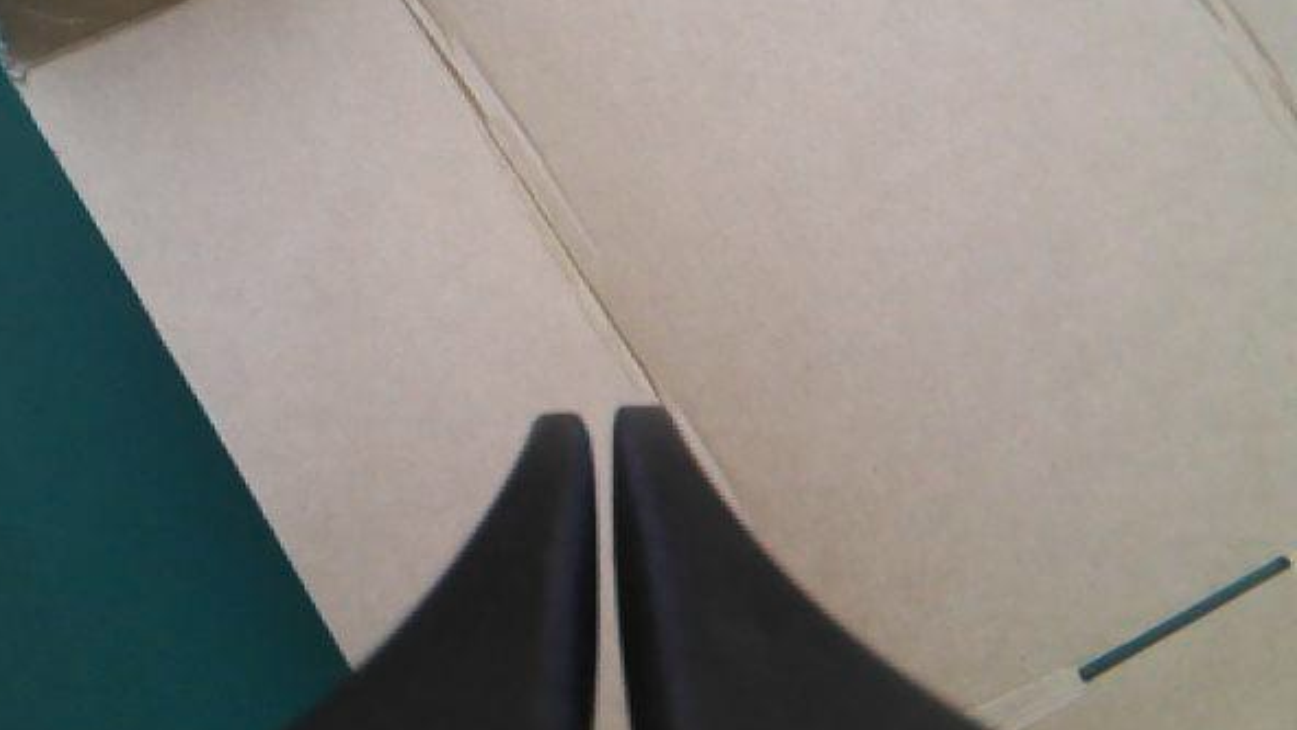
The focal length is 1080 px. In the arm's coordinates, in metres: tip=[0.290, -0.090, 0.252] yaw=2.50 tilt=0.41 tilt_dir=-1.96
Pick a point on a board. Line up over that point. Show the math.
Board: pixel (881, 174)
Going straight down, the gripper lands at: (664, 341)
Gap right in the picture ≈ 0.059 m
Gap up in the picture ≈ 0.044 m
Picture right, in the arm's axes = (cos(yaw), sin(yaw)) = (cos(2.50), sin(2.50)) = (-0.801, 0.598)
Picture up, in the arm's axes = (-sin(yaw), cos(yaw)) = (-0.598, -0.801)
Move = gap right × picture right + gap up × picture up = 0.059 × (-0.801, 0.598) + 0.044 × (-0.598, -0.801) = (-0.074, 0.000) m
Target = tip + move = (0.290, -0.090) + (-0.074, 0.000) = (0.216, -0.090) m
Length of the move = √((-0.074)² + 0.000²) = 0.074 m
Lined up before moving (within 0.02 m)? 0.074 ≥ 0.02, so no
